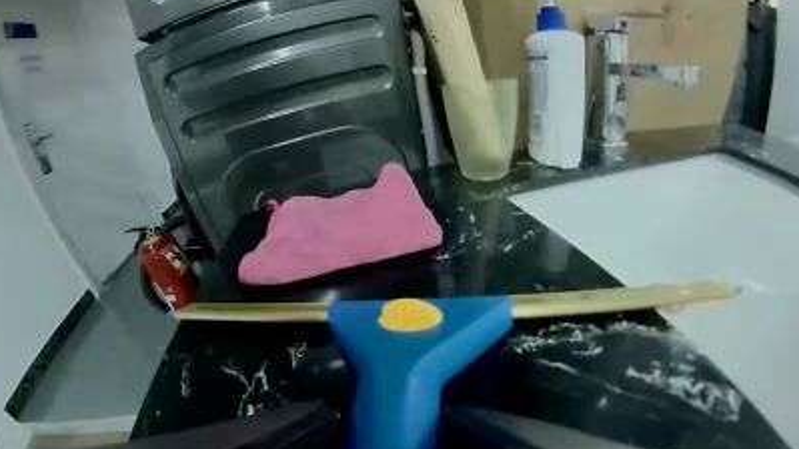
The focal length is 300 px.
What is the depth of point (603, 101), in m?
0.305
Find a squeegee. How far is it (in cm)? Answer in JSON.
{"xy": [403, 341], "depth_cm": 11.4}
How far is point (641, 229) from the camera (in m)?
0.194
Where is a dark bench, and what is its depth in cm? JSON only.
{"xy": [647, 365], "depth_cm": 10.3}
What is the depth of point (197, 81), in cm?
44.0
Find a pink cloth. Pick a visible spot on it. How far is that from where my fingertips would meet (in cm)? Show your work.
Where the fingertips would meet: at (369, 402), depth ≈ 10.7 cm
Pink cloth: at (339, 233), depth ≈ 23.4 cm
Ahead = object depth - fingertip depth = 23.4 - 10.7 = 12.7 cm
Right of the fingertips ≈ -3.1 cm
Down from the fingertips ≈ -7.5 cm
Distance = √(ahead² + right² + down²) = √(12.7² + (-3.1)² + (-7.5)²) = 15.1 cm
